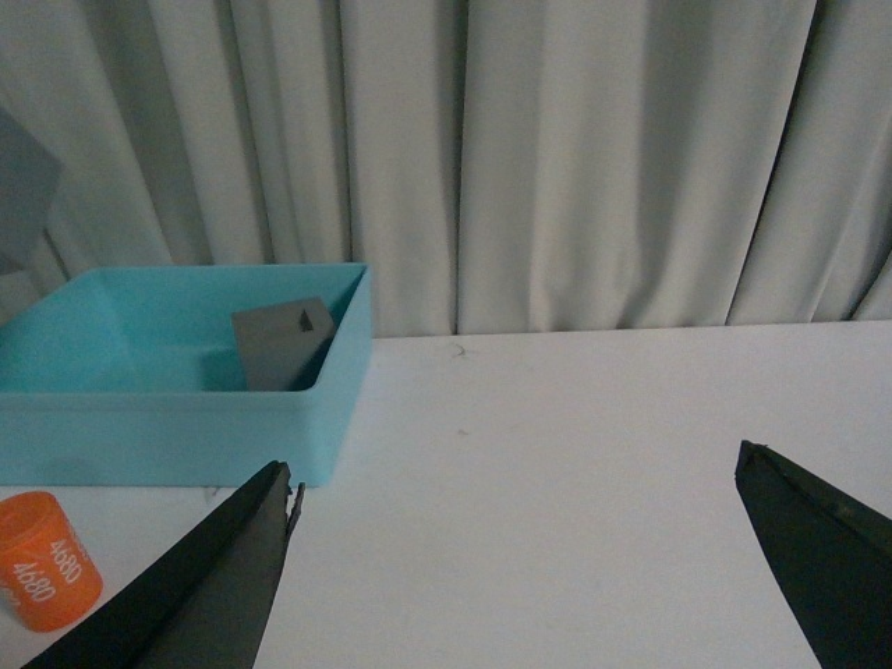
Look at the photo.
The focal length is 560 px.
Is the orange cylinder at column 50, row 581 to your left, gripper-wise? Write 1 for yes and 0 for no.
1
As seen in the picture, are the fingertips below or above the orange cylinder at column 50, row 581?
above
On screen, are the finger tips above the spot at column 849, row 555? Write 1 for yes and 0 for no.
1
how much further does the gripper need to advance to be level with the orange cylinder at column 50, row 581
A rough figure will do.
14 cm
